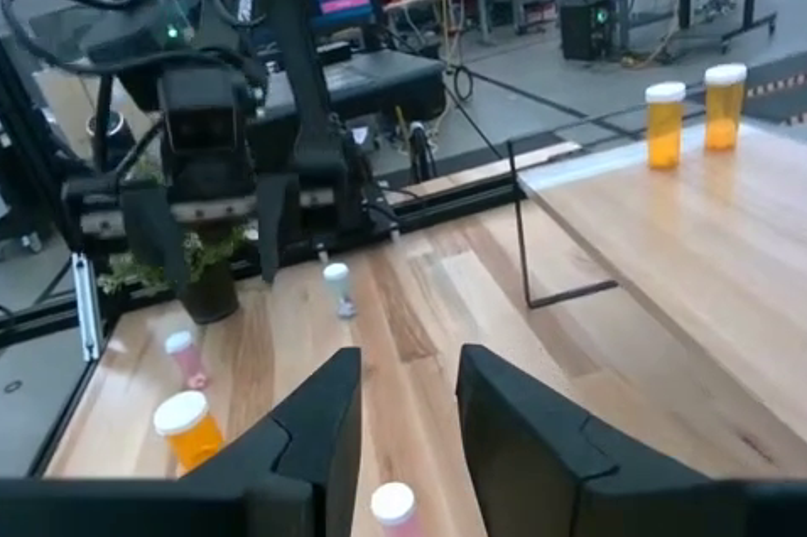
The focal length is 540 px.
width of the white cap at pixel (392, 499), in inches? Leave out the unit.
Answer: 1.0
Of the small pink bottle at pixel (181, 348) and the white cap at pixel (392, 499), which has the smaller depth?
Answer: white cap
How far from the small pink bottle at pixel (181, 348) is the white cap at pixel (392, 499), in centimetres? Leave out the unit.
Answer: 31.2
